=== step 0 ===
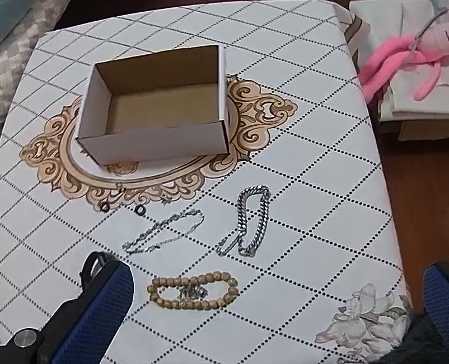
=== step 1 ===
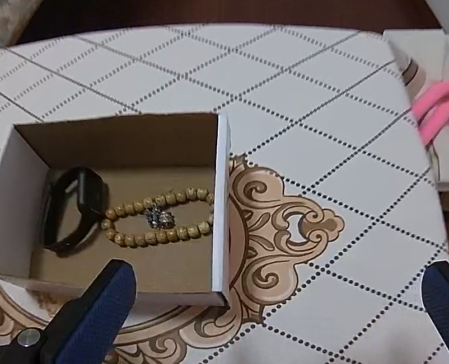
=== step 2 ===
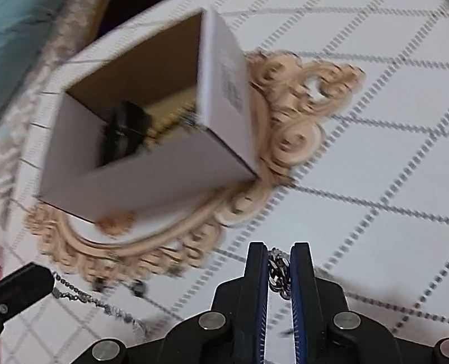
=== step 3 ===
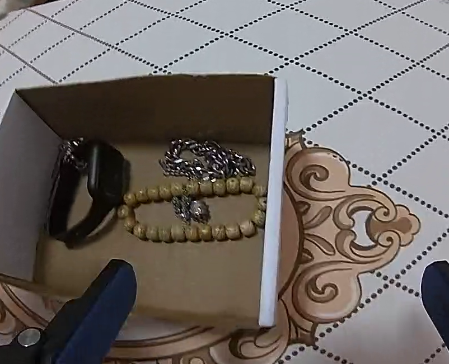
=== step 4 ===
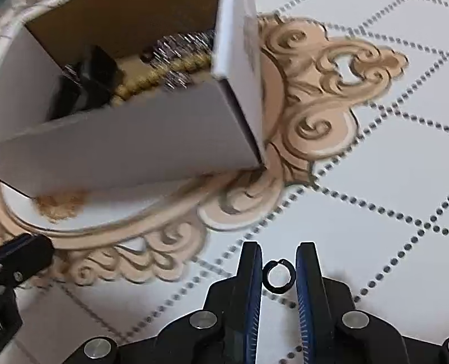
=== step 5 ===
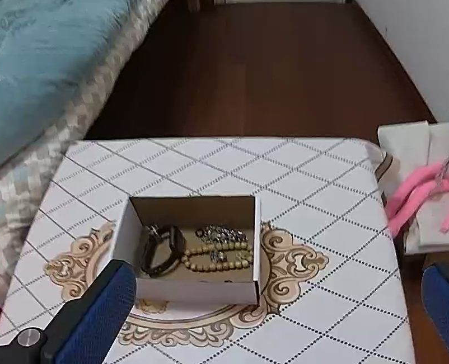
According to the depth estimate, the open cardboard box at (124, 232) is 429 millimeters from the camera.
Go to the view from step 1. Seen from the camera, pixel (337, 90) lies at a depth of 316 millimeters.
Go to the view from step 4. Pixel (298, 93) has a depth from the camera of 189 millimeters.
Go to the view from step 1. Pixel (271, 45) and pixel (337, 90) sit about 89 millimeters from each other.
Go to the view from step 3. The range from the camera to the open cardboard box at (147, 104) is 194 millimeters.
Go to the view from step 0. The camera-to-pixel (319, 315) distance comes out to 331 millimeters.
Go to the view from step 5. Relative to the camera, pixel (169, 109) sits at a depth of 1392 millimeters.
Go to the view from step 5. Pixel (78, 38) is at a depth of 704 millimeters.
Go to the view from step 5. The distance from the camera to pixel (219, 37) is 1800 millimeters.
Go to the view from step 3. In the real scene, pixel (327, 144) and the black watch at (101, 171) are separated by 145 millimeters, point to point.
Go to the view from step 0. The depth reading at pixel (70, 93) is 489 millimeters.
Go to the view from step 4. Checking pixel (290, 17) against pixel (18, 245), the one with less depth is pixel (18, 245).
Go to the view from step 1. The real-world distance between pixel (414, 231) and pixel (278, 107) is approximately 164 millimeters.
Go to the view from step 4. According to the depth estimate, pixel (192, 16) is 215 millimeters from the camera.
